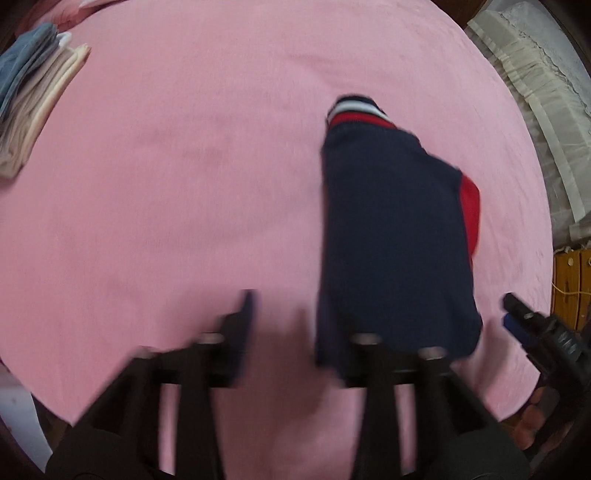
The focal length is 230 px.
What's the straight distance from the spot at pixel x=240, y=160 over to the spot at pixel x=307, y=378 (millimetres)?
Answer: 194 mm
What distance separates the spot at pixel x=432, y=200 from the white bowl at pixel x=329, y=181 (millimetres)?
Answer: Can't see any white bowl
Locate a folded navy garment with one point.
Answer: x=395, y=236
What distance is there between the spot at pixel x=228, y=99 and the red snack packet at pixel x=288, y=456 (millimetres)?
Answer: No red snack packet in view
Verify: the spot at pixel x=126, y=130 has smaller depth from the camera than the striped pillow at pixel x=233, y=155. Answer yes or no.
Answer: No striped pillow in this image
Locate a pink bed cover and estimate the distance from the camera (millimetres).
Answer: x=185, y=166, 180 mm
